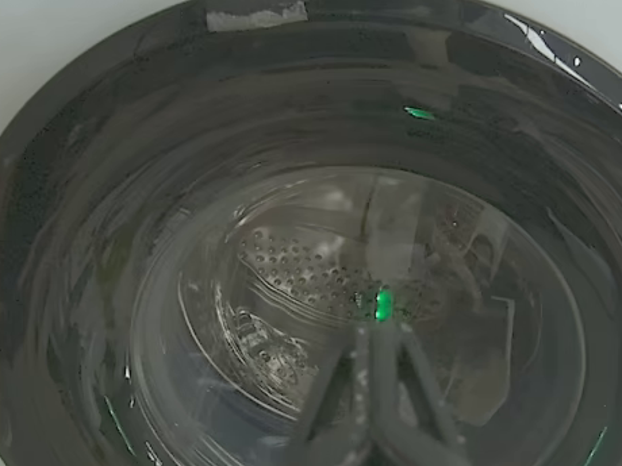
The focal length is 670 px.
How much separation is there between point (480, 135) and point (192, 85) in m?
0.145

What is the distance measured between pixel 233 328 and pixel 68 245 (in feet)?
0.420

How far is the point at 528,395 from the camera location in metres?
0.435

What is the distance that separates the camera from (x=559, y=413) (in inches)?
16.57

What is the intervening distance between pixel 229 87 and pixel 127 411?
9.39 inches

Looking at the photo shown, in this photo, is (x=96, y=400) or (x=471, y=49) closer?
(x=471, y=49)

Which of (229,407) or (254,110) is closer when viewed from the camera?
(254,110)

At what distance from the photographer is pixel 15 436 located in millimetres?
457

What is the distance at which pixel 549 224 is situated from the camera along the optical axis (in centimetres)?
35.7

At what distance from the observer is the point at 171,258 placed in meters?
0.421

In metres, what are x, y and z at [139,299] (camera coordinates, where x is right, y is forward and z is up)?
(-0.107, 0.431, -0.042)

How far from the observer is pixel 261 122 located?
0.352m

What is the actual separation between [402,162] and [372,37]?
68mm

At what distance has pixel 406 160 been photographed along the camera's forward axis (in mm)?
357

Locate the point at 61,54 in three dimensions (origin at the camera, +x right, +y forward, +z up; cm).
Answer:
(-13.2, 38.1, 9.4)

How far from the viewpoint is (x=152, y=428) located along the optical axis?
0.466 meters

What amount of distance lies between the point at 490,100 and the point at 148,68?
6.60 inches

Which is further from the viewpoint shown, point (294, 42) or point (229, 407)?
point (229, 407)

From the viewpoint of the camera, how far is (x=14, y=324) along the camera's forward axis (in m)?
0.424

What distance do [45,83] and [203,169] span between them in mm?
91

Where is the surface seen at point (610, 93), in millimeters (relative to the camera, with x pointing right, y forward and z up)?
(147, 320, 69)
